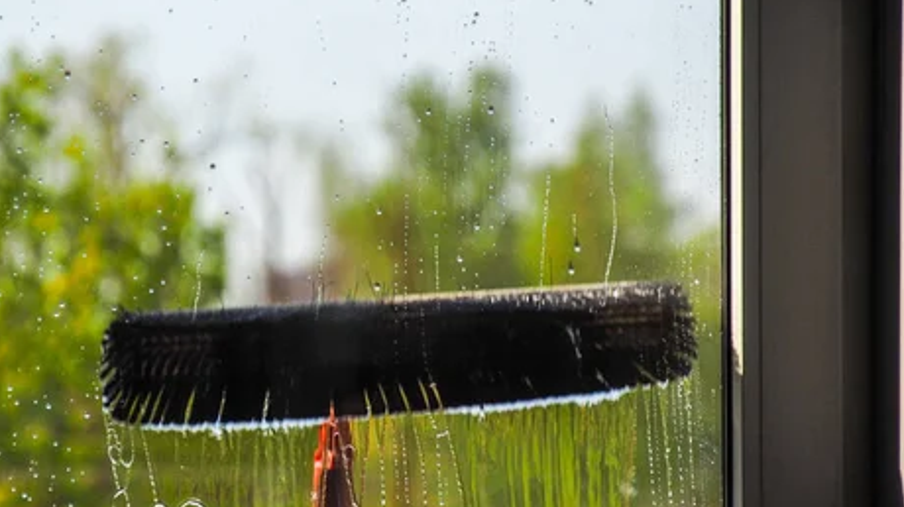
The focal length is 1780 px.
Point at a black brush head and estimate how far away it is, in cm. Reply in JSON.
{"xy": [390, 354], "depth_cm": 108.4}
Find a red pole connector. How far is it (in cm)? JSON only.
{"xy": [333, 480], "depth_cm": 111.8}
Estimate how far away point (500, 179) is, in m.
1.160
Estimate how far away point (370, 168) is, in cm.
112.4
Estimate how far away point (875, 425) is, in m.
1.229
